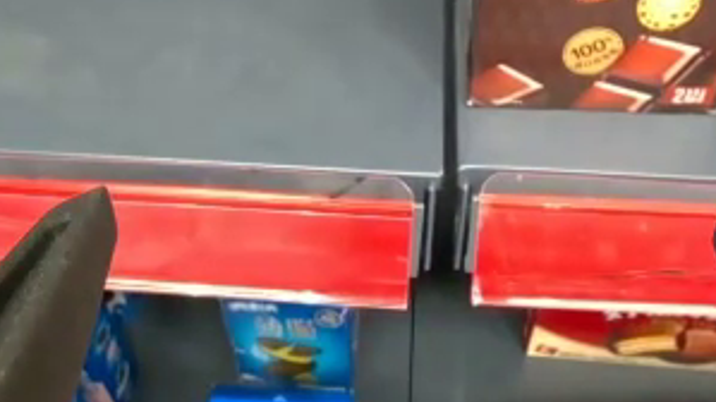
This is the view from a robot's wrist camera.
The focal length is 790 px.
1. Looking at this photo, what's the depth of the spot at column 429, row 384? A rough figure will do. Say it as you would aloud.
six hundred ninety-two millimetres
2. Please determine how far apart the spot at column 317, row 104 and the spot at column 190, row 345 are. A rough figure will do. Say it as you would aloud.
four hundred sixty-two millimetres
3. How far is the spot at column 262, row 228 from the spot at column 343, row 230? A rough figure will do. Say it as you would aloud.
twenty-nine millimetres
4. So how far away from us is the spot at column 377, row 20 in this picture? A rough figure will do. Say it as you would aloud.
three hundred thirty-four millimetres
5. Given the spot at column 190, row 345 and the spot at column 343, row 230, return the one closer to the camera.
the spot at column 343, row 230
